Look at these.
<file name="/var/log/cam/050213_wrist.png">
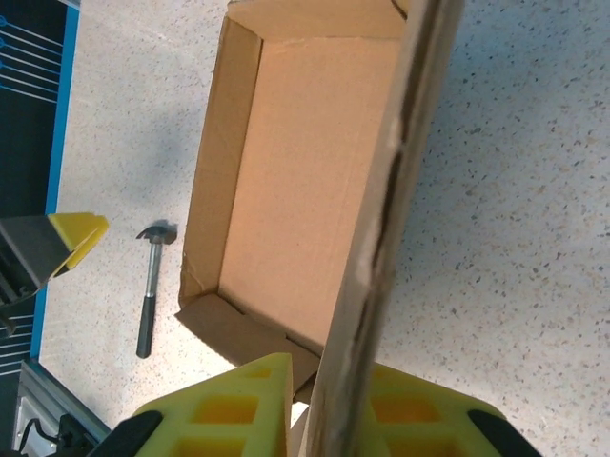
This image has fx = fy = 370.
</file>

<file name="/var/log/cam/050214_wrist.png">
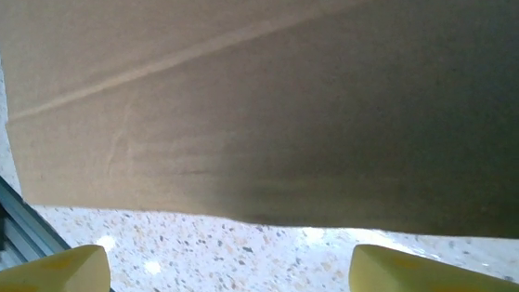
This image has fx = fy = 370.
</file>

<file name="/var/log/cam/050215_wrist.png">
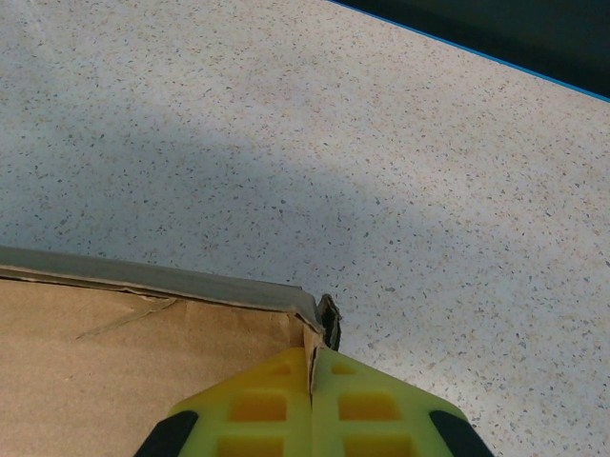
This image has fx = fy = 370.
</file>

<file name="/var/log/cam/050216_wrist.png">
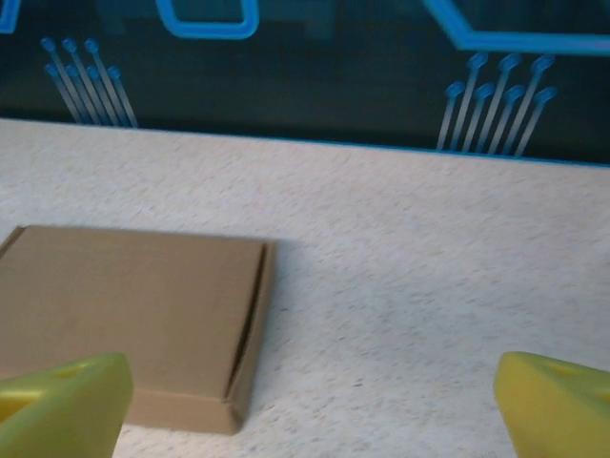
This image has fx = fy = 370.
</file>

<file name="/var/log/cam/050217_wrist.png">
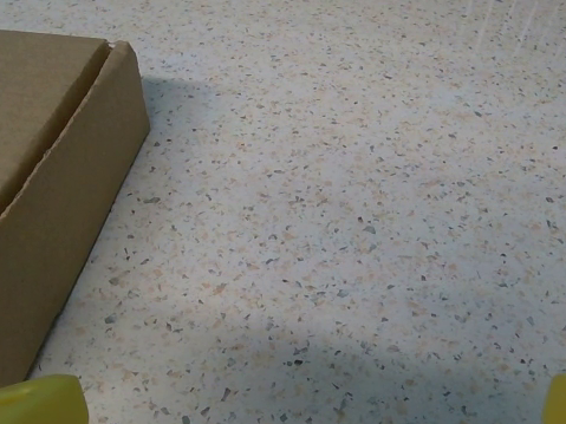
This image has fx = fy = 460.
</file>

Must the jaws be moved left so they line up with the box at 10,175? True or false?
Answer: true
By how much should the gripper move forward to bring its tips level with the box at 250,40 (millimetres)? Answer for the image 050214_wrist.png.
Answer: 94 mm
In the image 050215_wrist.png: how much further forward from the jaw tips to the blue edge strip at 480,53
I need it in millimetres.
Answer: 373 mm
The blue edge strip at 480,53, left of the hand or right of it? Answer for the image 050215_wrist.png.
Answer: right
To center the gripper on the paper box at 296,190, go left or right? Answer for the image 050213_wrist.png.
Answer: left
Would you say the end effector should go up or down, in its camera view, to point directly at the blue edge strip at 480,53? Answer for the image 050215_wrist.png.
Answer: up
